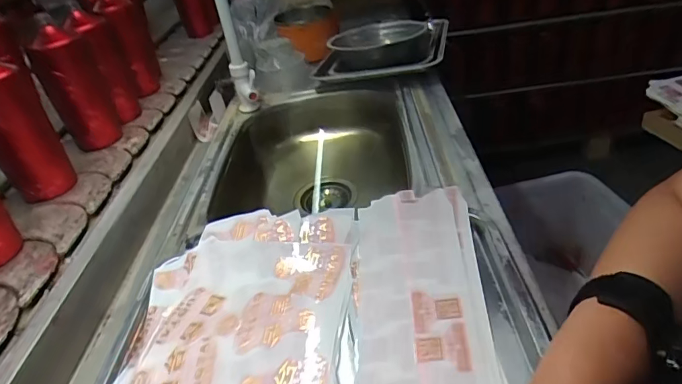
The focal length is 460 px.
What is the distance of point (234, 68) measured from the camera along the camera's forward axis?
826mm

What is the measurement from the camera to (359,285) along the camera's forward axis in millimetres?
469

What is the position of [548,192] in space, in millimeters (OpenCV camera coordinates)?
(568, 0, 1236)

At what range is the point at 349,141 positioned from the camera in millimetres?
829

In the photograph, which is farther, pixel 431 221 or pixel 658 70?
pixel 658 70

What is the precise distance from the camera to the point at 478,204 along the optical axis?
0.521m

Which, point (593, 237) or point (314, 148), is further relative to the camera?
point (593, 237)

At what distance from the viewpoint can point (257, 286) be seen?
1.598 ft

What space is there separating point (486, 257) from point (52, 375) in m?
0.443

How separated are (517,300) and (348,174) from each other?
498mm

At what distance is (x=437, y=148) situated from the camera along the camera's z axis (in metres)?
0.645

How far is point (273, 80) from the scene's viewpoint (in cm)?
91.3

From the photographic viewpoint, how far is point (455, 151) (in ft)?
2.092

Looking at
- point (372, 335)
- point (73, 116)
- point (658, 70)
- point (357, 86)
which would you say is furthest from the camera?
point (658, 70)

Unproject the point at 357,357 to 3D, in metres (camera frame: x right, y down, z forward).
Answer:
(0.014, 0.142, 0.401)

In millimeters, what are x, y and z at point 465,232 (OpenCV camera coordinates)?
(135, 43, 494)

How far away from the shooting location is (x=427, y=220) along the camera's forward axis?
0.513m

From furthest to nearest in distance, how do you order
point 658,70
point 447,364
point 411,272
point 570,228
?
point 658,70
point 570,228
point 411,272
point 447,364

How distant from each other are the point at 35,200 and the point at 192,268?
1.025ft

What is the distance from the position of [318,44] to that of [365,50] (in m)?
0.201

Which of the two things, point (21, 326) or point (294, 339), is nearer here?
point (294, 339)

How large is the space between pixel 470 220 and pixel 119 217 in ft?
1.422

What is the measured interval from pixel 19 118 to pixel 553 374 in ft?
2.255
